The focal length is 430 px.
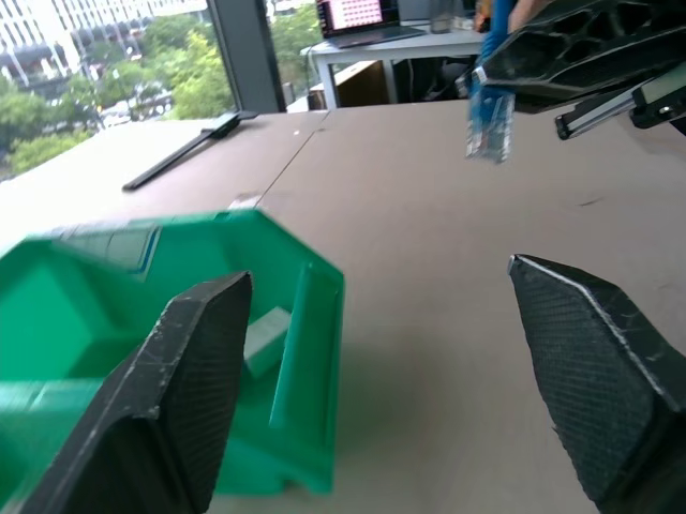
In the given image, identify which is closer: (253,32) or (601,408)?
(601,408)

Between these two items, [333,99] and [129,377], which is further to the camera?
[333,99]

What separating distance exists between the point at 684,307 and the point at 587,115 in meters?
0.129

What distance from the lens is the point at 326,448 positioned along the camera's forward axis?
0.150 metres

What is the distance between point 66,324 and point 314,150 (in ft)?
1.145

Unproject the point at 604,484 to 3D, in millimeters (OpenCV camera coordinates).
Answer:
(41, 36, 65)

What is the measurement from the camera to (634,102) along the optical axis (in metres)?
0.134

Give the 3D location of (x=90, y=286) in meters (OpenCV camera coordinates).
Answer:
(-0.138, 0.015, 0.229)

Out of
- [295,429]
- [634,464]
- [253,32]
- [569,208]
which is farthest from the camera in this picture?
[253,32]

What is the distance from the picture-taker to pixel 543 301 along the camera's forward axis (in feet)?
0.281

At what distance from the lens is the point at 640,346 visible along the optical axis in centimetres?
6.2

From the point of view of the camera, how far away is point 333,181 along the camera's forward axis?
0.426 meters

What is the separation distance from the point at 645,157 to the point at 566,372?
0.369 metres

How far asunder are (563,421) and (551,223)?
25.3cm

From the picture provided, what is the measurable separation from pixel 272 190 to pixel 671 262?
1.091 ft

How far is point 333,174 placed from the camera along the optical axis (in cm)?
44.3

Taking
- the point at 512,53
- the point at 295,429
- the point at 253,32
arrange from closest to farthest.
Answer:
1. the point at 512,53
2. the point at 295,429
3. the point at 253,32

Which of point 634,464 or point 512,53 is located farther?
point 512,53

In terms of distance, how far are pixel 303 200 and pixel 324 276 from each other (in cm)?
19.5

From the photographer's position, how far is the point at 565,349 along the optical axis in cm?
7.7

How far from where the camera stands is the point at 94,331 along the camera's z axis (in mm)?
246

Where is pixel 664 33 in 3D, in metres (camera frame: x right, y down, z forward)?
(0.082, -0.057, 0.106)

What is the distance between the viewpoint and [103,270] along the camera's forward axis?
0.729 ft
